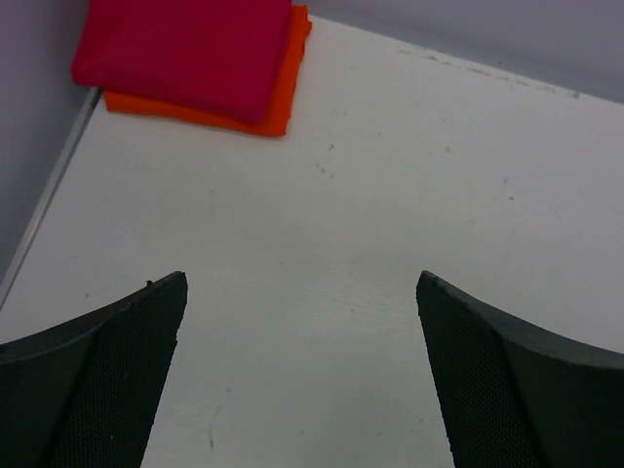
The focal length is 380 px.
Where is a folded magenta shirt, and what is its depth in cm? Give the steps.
Position in the image: (186, 44)
Endpoints: (86, 20), (281, 64)
Size in the image = sqrt((281 - 86)**2 + (64 - 20)**2) = 200 px
Physical size ~ 23.3 cm
Distance = focal length * physical size / size in the image = 380 * 23.3 / 200 = 44.3 cm
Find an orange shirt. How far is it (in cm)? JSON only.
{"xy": [284, 108], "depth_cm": 49.0}
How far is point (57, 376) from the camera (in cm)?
7.6
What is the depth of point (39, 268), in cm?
42.9
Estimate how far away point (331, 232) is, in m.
0.476
